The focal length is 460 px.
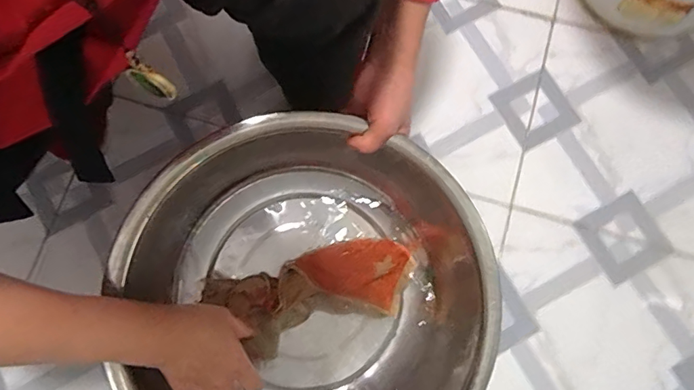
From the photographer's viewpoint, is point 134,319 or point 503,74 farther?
point 503,74

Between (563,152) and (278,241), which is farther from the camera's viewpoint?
(563,152)

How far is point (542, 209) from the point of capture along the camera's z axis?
632 mm

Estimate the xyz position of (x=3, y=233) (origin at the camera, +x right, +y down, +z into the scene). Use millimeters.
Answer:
(-457, 52, 618)

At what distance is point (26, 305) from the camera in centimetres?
33.5

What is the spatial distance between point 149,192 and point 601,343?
57.1 centimetres

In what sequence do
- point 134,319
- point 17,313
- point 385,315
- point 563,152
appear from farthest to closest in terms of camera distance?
1. point 563,152
2. point 385,315
3. point 134,319
4. point 17,313

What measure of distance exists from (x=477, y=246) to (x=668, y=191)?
0.33 m

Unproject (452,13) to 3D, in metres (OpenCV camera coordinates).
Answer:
(0.158, -0.273, 0.696)

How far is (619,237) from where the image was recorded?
618 millimetres

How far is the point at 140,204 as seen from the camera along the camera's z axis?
453mm

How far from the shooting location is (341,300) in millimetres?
568

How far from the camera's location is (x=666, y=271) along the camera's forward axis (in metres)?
0.60

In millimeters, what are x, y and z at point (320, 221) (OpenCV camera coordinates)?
(-34, 34, 597)

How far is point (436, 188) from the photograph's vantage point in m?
0.50

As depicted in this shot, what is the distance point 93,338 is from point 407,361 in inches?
13.46

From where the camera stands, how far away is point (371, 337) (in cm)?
57.1

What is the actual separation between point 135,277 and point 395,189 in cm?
29.9

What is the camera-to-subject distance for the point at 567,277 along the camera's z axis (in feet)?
2.02

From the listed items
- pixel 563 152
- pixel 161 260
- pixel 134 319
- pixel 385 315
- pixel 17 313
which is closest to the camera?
pixel 17 313

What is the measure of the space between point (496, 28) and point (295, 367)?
1.807ft

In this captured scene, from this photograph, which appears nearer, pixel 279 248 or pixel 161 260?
pixel 161 260

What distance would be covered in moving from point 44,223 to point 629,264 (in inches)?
30.99
